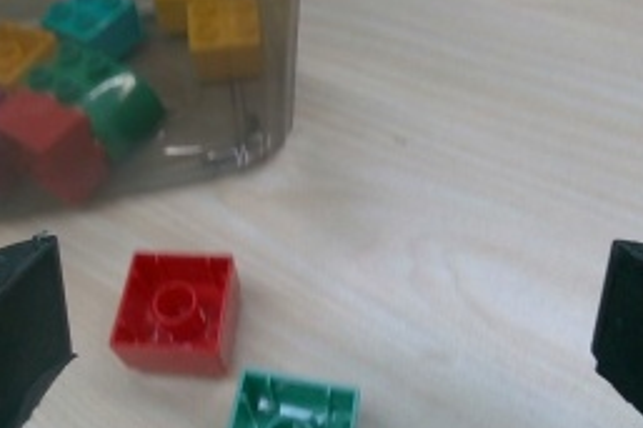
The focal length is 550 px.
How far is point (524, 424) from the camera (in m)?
0.156
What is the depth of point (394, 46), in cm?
25.5
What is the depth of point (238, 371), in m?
0.170
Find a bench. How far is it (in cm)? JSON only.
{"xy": [551, 131], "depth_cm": 21.9}
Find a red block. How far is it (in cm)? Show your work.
Location: (176, 309)
Endpoints: (171, 371), (179, 254)
Size in the image = sqrt((179 - 171)^2 + (371 - 254)^2) = 117 px
True size: about 3.5 cm
Distance = focal length * true size / size in the image = 550 * 3.5 / 117 = 16.5 cm
